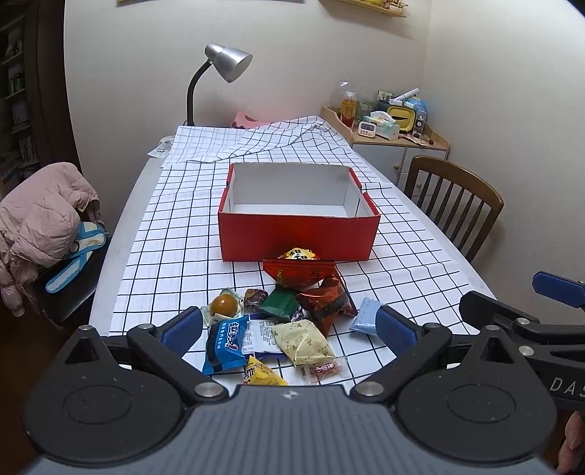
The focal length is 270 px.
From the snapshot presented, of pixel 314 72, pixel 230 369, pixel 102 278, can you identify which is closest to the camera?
pixel 230 369

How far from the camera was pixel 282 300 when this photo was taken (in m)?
0.415

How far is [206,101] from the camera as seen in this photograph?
1107mm

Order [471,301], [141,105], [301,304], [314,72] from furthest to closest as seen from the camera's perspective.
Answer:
[314,72], [141,105], [301,304], [471,301]

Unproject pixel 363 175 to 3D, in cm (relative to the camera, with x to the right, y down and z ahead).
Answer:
(23.9, -22.0, 84.8)

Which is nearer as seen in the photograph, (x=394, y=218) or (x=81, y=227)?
(x=394, y=218)

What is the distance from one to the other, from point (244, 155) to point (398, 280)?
2.226 ft

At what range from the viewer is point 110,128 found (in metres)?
1.021

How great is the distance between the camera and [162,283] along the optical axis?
44.8cm

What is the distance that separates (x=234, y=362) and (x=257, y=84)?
3.947ft

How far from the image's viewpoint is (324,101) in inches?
49.10

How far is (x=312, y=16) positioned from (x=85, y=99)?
3.744ft

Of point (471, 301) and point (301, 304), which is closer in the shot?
point (471, 301)

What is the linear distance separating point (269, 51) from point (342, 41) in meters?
0.370

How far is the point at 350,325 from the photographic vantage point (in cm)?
41.2

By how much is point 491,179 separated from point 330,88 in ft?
2.964

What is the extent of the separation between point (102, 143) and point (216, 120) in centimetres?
59.4

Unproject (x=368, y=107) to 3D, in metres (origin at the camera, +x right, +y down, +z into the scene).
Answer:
(0.399, -0.690, 1.231)

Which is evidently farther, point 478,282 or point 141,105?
point 141,105

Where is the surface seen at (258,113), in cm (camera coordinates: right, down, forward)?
(-15.0, -62.9, 120.9)

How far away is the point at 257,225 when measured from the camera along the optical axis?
0.454 m

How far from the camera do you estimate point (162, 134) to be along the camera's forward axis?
1.133 metres

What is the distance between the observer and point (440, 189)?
3.644ft
